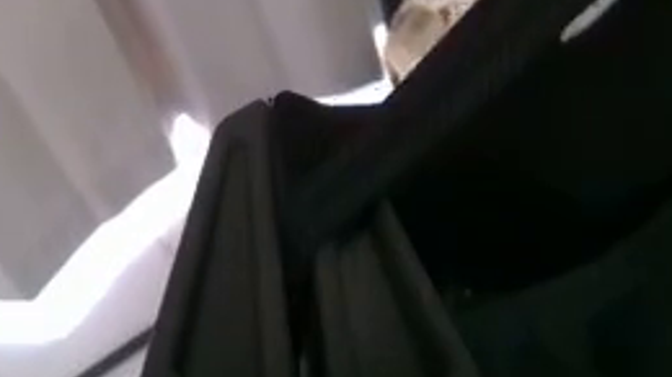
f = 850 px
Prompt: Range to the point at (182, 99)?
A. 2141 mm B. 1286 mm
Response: B.

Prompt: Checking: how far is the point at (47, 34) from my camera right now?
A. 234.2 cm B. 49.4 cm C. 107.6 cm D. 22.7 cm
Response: C.

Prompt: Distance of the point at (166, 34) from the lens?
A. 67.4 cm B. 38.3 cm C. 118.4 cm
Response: C.

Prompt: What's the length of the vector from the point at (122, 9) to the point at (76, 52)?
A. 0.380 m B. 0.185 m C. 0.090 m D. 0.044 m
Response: C.

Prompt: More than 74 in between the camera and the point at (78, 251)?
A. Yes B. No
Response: B.

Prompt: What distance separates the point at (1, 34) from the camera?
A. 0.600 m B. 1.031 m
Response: B.

